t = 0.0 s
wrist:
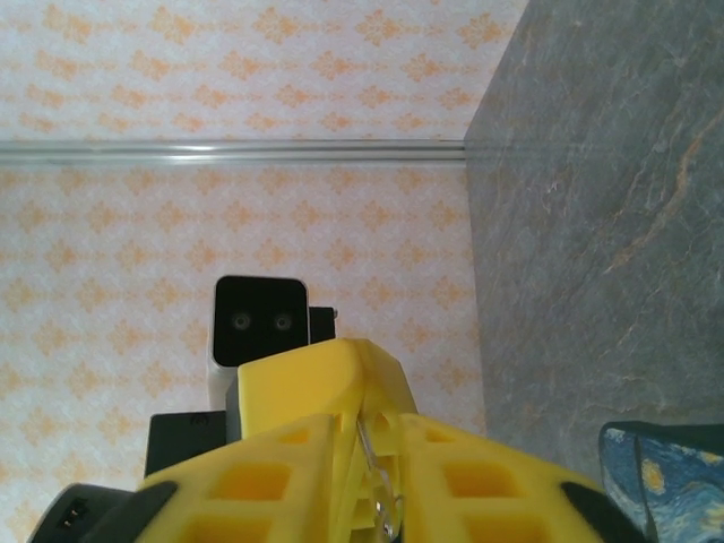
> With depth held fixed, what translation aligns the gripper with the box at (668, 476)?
right: 11.4 centimetres / down: 7.1 centimetres
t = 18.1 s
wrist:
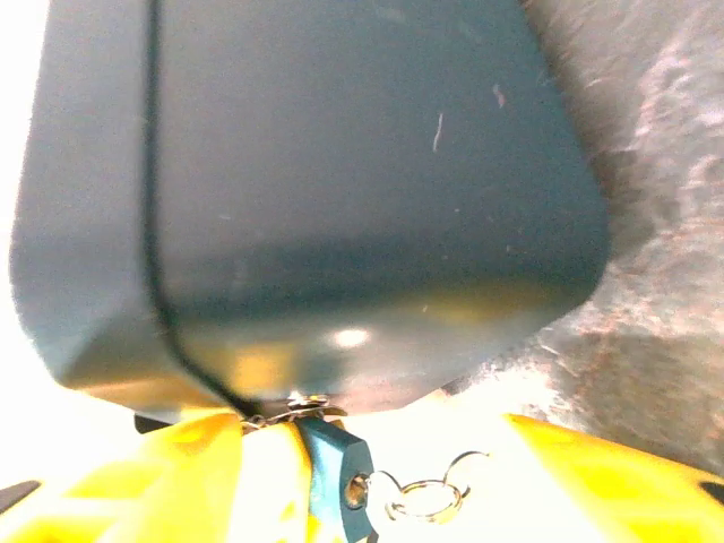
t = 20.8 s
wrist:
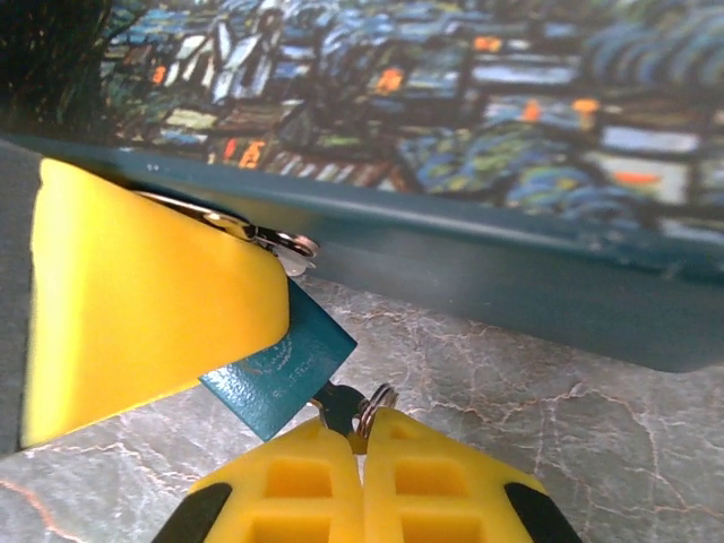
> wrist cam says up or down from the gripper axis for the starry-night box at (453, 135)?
up
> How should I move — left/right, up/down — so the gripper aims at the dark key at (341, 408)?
left: 0.6 centimetres / up: 0.8 centimetres
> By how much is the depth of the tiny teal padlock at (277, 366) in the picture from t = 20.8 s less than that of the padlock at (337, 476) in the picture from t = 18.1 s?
2.1 centimetres
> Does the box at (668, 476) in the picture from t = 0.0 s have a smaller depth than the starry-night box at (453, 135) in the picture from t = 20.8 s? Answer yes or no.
no
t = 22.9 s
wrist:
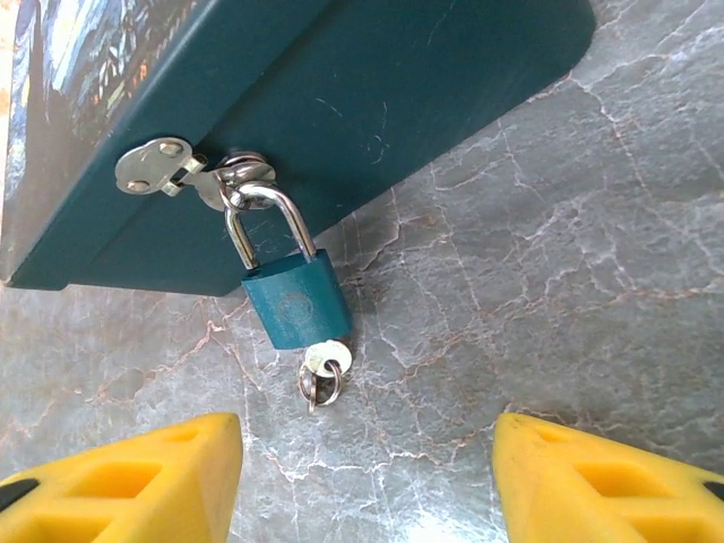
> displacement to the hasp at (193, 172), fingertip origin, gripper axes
left: 4.1 centimetres / up: 4.8 centimetres / forward: 3.3 centimetres
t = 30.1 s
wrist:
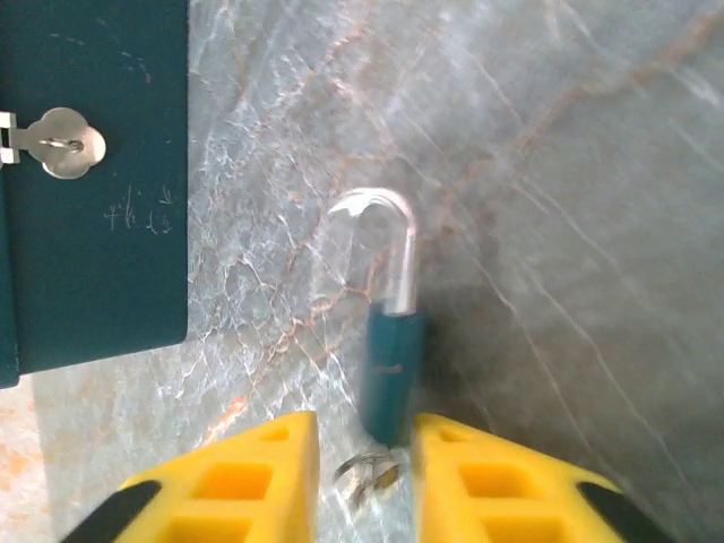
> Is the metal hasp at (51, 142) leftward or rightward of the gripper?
left
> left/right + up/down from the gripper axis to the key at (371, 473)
right: 0.1 centimetres / down: 2.7 centimetres
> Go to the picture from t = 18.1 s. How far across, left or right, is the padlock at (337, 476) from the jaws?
left: 0.7 centimetres
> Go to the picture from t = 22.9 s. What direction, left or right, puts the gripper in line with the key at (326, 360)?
left
